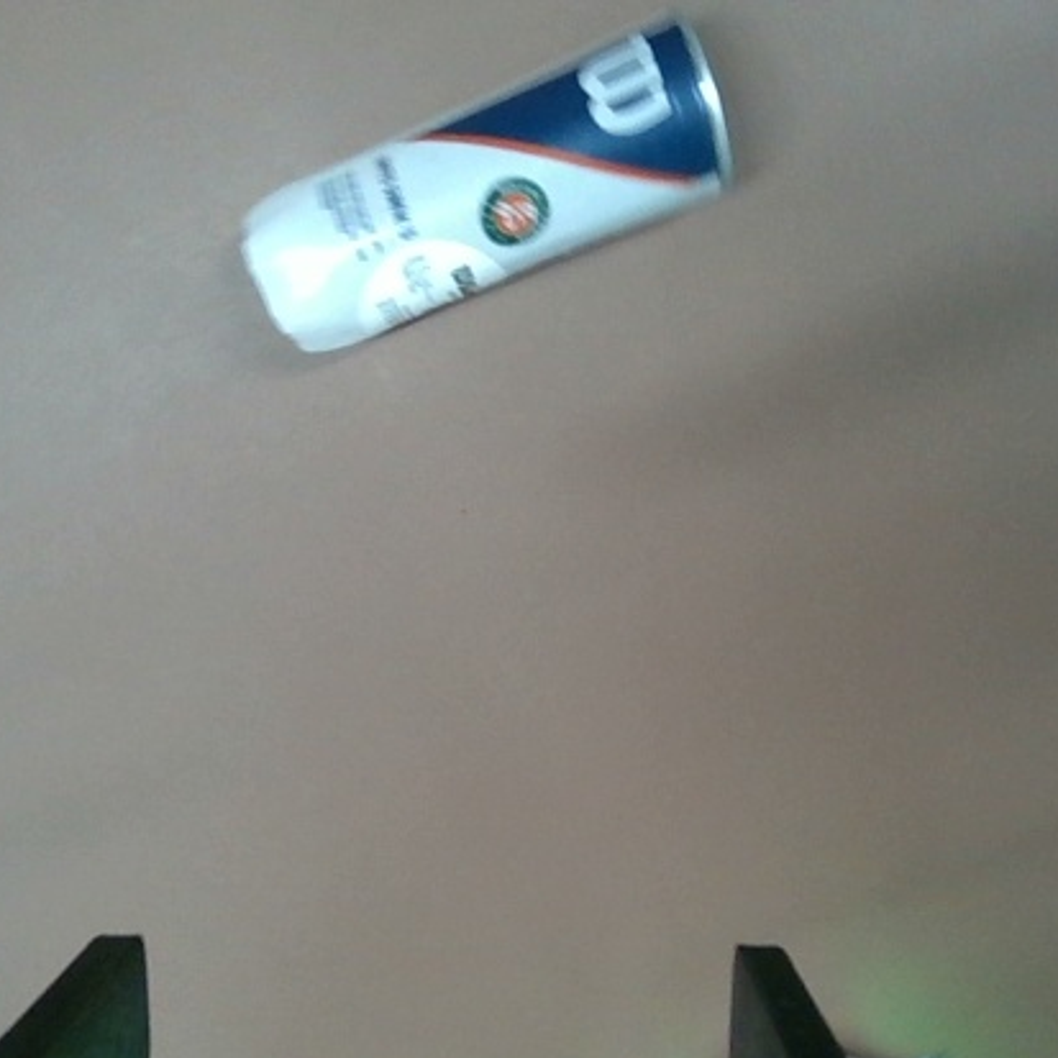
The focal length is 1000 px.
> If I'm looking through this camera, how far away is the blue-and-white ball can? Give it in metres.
0.423 metres
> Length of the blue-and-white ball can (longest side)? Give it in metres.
0.210 metres
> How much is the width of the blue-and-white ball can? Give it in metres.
0.070 metres
